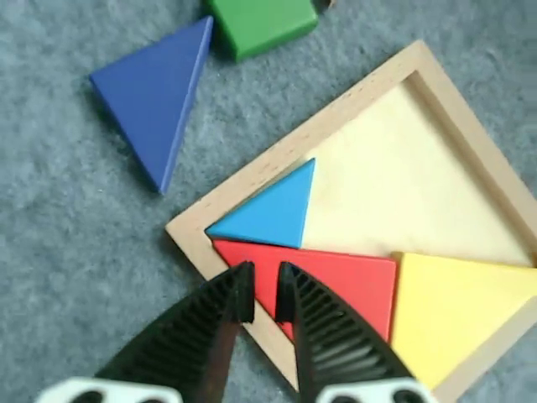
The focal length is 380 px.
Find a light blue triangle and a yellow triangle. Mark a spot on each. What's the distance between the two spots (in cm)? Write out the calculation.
Light blue triangle: pixel (273, 214), depth ≈ 13.5 cm
Yellow triangle: pixel (461, 303), depth ≈ 14.7 cm
Difference across the image ≈ 8.1 cm
Depth difference = 14.7 - 13.5 = 1.2 cm
Total distance = √(difference across the image² + depth difference²) = √(8.1² + 1.2²) = 8.2 cm
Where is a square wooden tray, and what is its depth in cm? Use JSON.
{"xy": [277, 154], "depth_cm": 13.7}
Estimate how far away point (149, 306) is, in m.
0.137
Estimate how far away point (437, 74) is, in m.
0.149
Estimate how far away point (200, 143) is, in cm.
14.2
